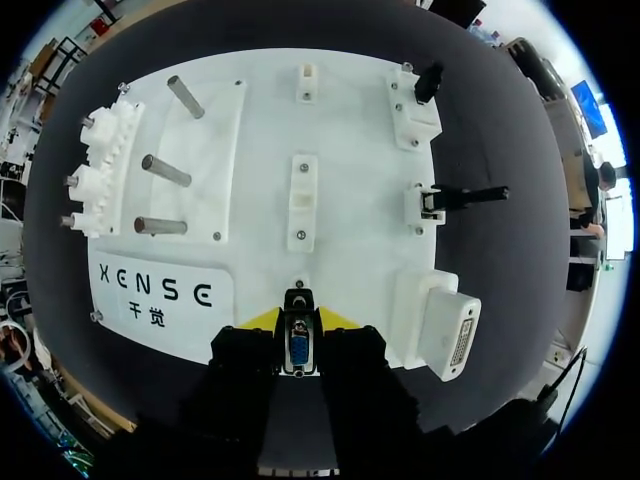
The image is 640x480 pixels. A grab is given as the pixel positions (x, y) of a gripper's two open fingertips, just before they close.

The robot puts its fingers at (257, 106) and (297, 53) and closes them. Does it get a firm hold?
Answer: No

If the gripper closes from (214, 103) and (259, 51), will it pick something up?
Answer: No

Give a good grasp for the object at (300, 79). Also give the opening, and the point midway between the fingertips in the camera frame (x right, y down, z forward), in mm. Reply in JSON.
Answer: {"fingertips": [[283, 79], [333, 86]], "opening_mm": 36, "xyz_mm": [0, -108, 124]}

